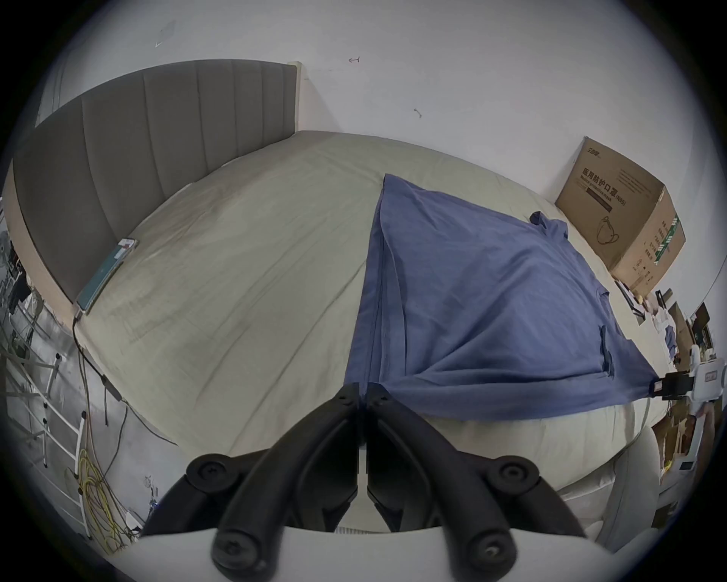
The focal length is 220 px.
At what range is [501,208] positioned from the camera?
1.611ft

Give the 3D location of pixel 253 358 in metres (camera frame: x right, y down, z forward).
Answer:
(-0.096, 0.058, 0.167)

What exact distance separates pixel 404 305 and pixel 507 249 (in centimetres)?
26.3

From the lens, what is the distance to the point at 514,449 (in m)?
0.135

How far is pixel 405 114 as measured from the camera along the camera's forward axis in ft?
2.527

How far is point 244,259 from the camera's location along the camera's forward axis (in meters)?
0.242

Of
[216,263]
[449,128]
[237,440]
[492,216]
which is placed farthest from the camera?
[449,128]

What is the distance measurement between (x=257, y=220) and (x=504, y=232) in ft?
1.540

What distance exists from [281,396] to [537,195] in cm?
132.9

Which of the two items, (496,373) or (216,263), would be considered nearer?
(496,373)

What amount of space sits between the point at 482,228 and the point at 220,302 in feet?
1.446

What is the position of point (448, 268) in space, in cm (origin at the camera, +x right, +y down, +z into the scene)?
(11.4, -3.2, 27.3)

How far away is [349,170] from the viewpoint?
18.72 inches

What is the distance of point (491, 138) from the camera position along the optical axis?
750 mm

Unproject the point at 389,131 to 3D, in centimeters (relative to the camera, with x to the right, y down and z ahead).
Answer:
(12.0, -77.2, 84.4)

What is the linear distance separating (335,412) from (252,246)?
25.2 cm

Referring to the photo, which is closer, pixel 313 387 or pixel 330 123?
pixel 313 387

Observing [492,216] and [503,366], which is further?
[492,216]

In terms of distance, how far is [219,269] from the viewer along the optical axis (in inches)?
8.93

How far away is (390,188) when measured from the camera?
1.330 feet

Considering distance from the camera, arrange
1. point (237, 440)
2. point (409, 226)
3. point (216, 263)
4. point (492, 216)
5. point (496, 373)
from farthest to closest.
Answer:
point (492, 216)
point (409, 226)
point (216, 263)
point (496, 373)
point (237, 440)

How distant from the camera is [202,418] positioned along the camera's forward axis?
12.4cm

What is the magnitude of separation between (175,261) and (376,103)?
1.037 meters
